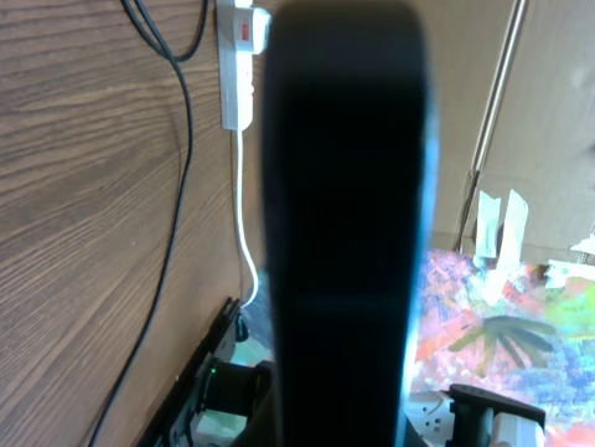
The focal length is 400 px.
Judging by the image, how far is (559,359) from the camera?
1.09 meters

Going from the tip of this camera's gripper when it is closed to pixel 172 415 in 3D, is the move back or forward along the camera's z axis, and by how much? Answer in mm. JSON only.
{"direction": "back", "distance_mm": 30}

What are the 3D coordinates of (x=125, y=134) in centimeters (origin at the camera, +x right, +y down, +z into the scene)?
(-14.4, -7.5, 35.7)

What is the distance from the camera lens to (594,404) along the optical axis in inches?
44.53

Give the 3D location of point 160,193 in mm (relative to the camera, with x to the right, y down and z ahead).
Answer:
(-138, -31, 427)

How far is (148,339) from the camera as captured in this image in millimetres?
448

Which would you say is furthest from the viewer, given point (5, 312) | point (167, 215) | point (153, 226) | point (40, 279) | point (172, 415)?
point (167, 215)

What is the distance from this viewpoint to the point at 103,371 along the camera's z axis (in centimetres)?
37.8

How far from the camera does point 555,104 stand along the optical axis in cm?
79.1

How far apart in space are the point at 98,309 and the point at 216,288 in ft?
0.89

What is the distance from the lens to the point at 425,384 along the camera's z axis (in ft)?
4.10

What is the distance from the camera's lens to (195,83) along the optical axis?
1.515 ft

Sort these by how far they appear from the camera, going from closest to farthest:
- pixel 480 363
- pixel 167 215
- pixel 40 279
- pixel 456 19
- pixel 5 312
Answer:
pixel 5 312
pixel 40 279
pixel 167 215
pixel 456 19
pixel 480 363

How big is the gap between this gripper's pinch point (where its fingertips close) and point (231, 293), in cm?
61.4

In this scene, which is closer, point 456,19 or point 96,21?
point 96,21

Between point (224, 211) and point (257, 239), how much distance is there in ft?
0.60

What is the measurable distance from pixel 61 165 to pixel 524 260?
1.01 meters

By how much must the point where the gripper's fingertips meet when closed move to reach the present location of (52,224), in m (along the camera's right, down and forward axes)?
(-0.177, -0.034, 0.200)

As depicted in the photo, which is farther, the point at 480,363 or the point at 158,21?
the point at 480,363

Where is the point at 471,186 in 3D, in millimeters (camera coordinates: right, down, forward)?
(410, -86, 911)

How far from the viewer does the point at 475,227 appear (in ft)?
3.13

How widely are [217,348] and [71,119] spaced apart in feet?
1.26

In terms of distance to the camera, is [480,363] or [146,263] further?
[480,363]

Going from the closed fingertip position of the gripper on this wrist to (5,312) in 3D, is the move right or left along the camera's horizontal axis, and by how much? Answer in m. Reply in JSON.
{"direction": "left", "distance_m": 0.190}

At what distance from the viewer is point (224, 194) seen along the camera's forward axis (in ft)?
1.96

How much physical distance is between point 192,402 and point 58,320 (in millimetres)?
295

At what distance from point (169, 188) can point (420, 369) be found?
106.0 cm
